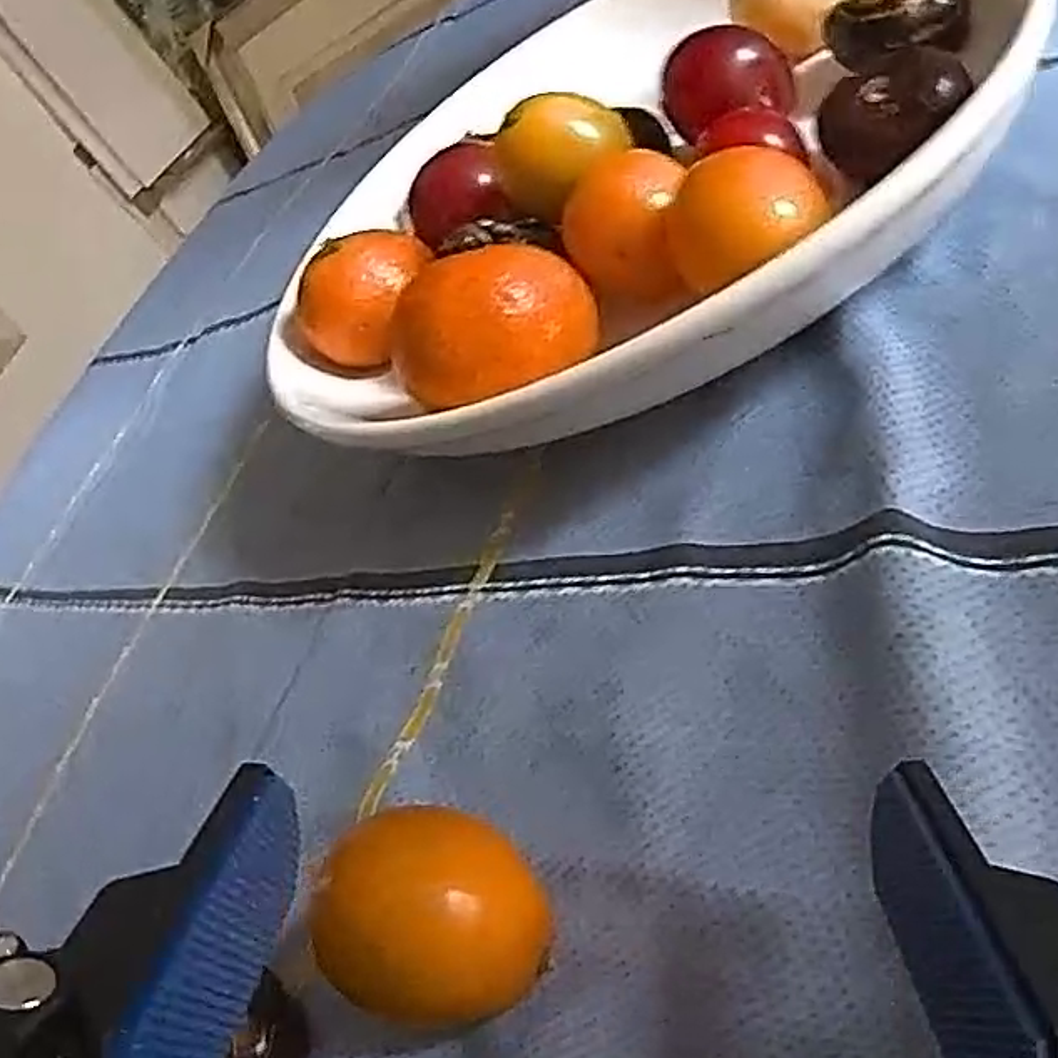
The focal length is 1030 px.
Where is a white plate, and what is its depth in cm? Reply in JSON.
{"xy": [604, 50], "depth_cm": 37.4}
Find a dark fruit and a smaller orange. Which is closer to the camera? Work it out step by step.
Dark fruit: pixel (911, 5), depth ≈ 24.8 cm
Smaller orange: pixel (345, 300), depth ≈ 28.9 cm
Compare the depths: 24.8 < 28.9
Closer: dark fruit
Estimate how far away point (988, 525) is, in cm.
16.6
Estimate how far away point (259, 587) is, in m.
0.30
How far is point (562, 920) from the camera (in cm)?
16.3
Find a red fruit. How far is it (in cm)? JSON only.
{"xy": [726, 67], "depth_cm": 25.9}
